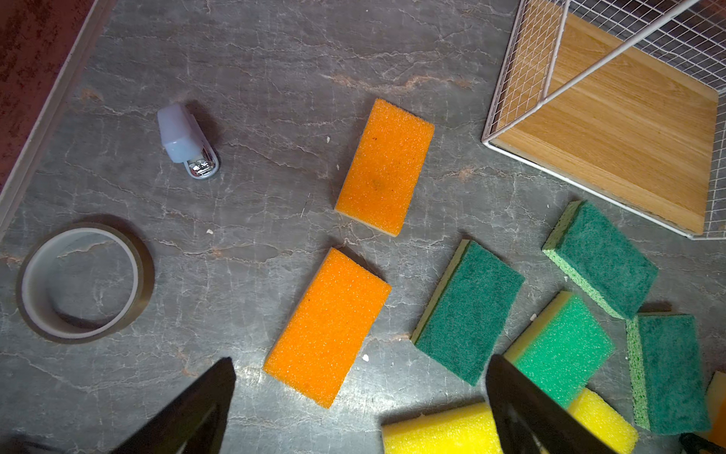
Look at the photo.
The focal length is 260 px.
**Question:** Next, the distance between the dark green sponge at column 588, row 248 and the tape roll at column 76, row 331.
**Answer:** about 49.5 centimetres

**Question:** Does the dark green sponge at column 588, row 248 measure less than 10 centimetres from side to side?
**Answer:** yes

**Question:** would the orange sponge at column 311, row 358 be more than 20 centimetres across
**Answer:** no

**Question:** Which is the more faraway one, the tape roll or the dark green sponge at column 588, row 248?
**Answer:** the dark green sponge

